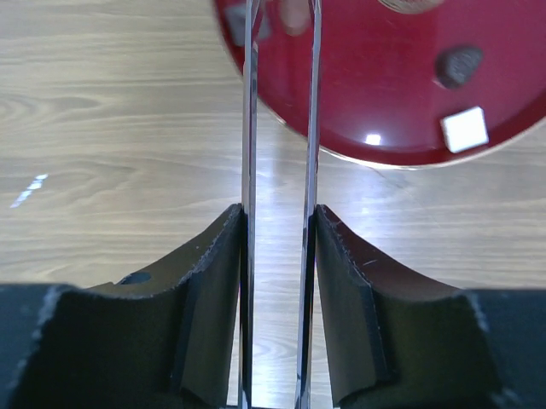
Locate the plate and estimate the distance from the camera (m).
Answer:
[384,85], 0.264 m

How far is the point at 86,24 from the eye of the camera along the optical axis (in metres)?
0.273

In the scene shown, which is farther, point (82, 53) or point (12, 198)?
point (12, 198)

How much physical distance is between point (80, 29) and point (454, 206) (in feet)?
1.148

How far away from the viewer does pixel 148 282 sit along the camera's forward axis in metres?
0.066

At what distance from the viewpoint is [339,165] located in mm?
286

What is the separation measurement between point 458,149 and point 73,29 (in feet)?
1.073

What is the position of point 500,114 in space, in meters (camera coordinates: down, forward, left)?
(-0.074, 0.261, -0.177)

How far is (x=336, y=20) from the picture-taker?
0.255 metres

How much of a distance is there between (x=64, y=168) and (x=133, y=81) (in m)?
0.105

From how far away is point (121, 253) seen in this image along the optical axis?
1.046 feet

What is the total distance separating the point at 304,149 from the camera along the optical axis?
0.284 metres

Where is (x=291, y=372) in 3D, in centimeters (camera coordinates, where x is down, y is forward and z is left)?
(16.8, 33.6, -1.5)

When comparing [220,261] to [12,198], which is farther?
[12,198]

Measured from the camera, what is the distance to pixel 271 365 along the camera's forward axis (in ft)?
1.102

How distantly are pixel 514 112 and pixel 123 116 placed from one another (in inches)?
12.70

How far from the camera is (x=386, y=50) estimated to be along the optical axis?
0.846ft

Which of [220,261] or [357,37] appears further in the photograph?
[357,37]

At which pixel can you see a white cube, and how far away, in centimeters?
(465, 129), 25.2 centimeters
